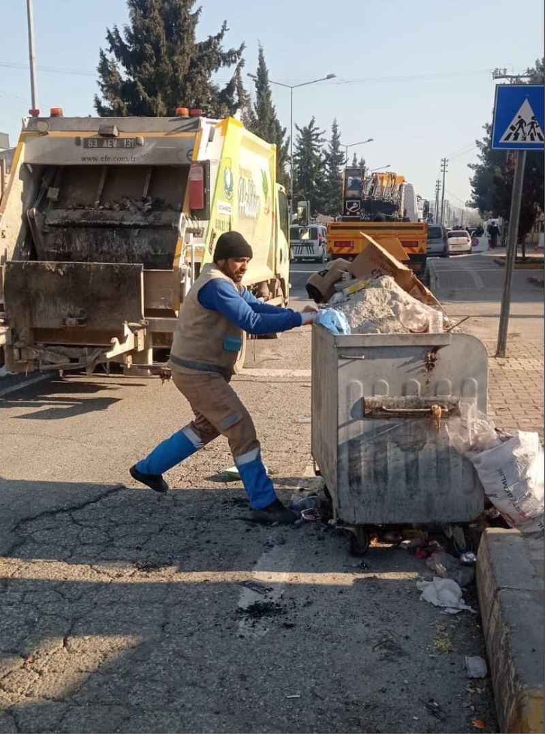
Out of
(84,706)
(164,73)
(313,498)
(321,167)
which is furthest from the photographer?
(321,167)

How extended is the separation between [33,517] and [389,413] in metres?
2.19

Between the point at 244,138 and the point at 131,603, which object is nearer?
the point at 131,603

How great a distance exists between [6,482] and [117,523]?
3.63 feet

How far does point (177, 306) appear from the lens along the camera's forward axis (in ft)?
24.4

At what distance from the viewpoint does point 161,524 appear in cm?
454

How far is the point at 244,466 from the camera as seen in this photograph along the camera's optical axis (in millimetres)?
4504

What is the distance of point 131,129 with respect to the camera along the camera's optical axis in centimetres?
807

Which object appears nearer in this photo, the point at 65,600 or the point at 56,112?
the point at 65,600

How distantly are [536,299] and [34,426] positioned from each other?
13230mm

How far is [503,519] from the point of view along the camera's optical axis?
13.4ft

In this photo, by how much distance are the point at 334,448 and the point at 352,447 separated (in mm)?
93

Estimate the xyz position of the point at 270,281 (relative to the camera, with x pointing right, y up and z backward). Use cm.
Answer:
(-3, 127, -1179)

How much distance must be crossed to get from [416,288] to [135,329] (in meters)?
3.50

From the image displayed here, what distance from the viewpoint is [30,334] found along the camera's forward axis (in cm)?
744

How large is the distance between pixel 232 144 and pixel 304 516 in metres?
5.18

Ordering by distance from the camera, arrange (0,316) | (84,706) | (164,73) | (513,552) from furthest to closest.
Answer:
1. (164,73)
2. (0,316)
3. (513,552)
4. (84,706)

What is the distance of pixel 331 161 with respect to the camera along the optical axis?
7706cm

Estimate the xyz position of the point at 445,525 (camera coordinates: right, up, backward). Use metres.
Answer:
(0.87, -0.79, -4.00)

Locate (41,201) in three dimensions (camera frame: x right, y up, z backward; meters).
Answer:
(-2.39, 1.72, -8.27)

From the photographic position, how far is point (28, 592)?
12.1 feet

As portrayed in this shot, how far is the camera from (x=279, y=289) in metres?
12.3

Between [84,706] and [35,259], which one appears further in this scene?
[35,259]
